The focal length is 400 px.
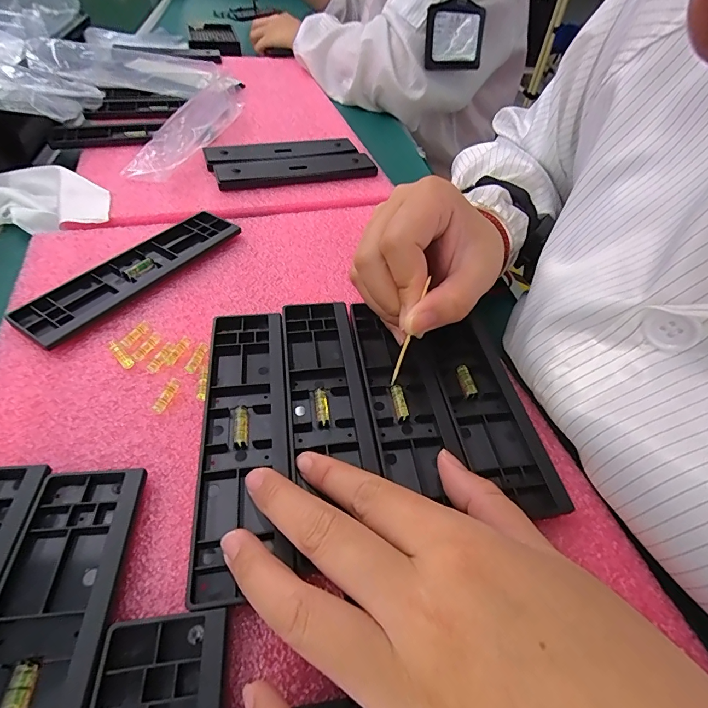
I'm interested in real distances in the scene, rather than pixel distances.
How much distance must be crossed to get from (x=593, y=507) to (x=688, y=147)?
0.181 metres

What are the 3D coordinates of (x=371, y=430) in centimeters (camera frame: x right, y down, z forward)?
(0.9, 4.0, 20.7)

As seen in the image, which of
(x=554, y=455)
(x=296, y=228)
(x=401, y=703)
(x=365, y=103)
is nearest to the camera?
(x=401, y=703)

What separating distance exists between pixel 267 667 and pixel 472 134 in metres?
0.945

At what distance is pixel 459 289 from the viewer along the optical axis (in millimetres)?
205

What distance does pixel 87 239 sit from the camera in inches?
12.09

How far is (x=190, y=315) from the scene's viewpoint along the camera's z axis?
0.861 ft

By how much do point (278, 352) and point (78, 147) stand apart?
1.171ft

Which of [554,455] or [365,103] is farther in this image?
[365,103]

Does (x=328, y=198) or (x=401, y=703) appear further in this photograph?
(x=328, y=198)

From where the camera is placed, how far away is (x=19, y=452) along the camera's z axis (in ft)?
0.633

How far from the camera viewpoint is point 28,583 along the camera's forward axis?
15.4cm

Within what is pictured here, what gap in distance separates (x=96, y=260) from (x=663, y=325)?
351mm

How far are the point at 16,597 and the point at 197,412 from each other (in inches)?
3.86

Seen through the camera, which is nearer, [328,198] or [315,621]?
[315,621]

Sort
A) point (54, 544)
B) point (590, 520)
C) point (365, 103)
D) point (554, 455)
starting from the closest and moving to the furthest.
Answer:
1. point (54, 544)
2. point (590, 520)
3. point (554, 455)
4. point (365, 103)

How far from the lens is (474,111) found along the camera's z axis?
752mm

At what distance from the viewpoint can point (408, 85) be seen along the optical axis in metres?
0.542

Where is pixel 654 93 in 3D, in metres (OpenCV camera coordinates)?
(0.159, -0.138, 0.211)

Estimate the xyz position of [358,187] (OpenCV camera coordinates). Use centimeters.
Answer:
(0.5, -16.5, 39.4)

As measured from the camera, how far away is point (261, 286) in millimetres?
287

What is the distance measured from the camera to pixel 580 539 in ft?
0.594

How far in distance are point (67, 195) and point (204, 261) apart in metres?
0.153
